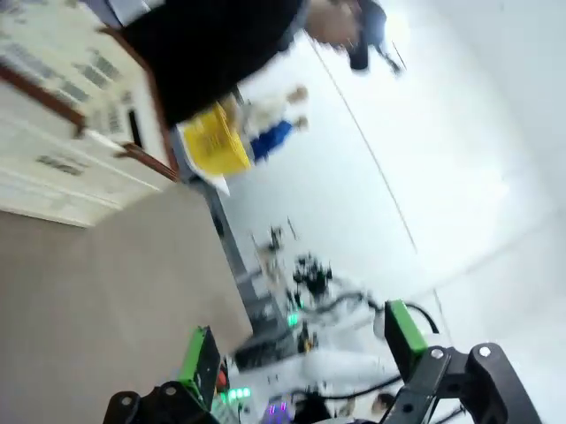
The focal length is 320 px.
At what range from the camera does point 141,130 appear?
0.482 metres

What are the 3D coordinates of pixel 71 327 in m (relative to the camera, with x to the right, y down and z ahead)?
(-0.302, 0.158, 0.384)

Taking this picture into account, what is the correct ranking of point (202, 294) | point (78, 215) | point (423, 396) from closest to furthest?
1. point (423, 396)
2. point (78, 215)
3. point (202, 294)

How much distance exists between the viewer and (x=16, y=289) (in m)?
0.304

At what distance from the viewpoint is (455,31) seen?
402.7cm

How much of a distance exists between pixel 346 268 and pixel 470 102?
3.093 m

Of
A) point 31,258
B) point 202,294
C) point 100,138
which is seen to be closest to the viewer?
point 100,138

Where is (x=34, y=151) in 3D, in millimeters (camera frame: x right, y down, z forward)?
(-245, -69, 254)

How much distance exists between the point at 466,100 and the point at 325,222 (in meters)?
2.843

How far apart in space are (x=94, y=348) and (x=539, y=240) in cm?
509.5

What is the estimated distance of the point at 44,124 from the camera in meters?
0.228

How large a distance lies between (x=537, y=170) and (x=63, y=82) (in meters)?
5.343

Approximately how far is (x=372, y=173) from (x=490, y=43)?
2876 millimetres

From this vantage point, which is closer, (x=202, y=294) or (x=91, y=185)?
(x=91, y=185)

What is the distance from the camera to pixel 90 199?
414mm

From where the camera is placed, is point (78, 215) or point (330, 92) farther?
point (330, 92)

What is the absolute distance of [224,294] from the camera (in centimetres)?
127.7

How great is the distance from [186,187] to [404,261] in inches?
135.66

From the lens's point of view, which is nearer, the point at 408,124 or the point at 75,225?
the point at 75,225

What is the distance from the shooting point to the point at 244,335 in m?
1.315

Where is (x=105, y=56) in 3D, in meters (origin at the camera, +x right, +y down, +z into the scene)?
(-0.281, -0.267, 0.424)

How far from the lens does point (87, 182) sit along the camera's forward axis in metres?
0.366

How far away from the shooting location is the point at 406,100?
414.9 cm
